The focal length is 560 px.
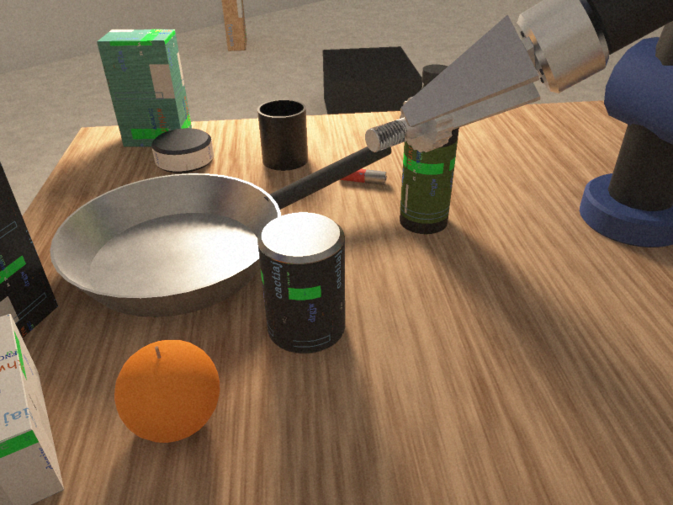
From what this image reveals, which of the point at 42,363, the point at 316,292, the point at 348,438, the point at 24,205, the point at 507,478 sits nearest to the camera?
the point at 507,478

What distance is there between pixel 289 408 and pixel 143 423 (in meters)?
0.12

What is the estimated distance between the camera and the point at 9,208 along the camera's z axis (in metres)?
0.49

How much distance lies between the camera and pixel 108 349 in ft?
1.70

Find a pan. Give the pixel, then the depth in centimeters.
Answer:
[177, 237], 65.9 centimeters

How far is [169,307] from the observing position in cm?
53.4

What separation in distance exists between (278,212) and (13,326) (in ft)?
0.92

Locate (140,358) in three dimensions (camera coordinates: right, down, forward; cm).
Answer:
(-14.4, 7.8, 41.3)

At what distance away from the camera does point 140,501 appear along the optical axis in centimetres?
39.7

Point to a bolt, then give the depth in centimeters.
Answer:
[417,135], 47.2 centimeters

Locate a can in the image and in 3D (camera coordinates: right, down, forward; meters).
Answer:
(303, 281), at (-0.027, 0.024, 0.456)

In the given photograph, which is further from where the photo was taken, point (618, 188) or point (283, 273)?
point (618, 188)

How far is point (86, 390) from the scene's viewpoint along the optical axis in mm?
479

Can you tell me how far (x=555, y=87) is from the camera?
1.384 ft

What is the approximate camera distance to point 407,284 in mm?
589

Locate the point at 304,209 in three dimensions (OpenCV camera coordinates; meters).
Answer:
(-0.040, -0.054, 0.714)

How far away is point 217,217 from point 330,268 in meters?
0.28

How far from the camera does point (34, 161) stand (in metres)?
2.22

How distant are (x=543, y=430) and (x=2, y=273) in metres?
0.48

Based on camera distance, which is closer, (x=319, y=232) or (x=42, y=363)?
(x=319, y=232)
